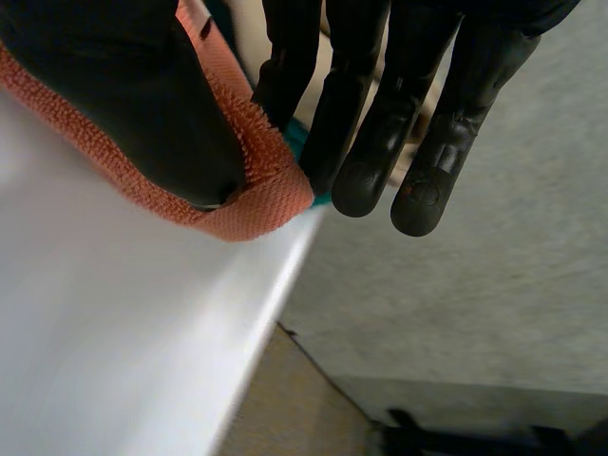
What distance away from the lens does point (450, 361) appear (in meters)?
1.02

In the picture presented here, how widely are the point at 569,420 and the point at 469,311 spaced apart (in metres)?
0.47

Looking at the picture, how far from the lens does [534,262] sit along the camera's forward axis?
0.76 meters

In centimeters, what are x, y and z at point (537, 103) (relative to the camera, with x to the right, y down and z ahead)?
(37.6, -19.4, 58.9)

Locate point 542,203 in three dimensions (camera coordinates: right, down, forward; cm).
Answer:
(44.4, -3.9, 68.0)

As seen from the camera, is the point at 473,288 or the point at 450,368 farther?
the point at 450,368

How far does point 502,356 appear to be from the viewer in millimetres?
944

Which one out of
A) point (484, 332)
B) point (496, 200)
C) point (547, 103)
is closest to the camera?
point (547, 103)

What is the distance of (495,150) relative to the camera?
0.65 meters

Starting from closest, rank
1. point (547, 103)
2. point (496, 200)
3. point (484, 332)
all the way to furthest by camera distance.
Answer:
point (547, 103), point (496, 200), point (484, 332)

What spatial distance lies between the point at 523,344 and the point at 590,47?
0.66 meters

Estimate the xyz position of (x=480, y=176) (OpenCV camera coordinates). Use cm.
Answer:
(33.1, -9.0, 68.8)

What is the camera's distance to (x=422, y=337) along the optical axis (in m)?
1.00

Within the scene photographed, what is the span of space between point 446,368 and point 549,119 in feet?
2.38

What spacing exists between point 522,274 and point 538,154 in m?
0.28

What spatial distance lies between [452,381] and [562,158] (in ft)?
2.35

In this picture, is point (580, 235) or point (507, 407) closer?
point (580, 235)

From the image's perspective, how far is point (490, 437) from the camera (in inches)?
46.10

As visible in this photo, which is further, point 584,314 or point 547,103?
point 584,314

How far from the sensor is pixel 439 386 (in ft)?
3.61

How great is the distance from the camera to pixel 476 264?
2.636 feet

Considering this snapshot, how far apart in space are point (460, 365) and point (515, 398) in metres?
0.18

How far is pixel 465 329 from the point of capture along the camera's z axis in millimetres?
927
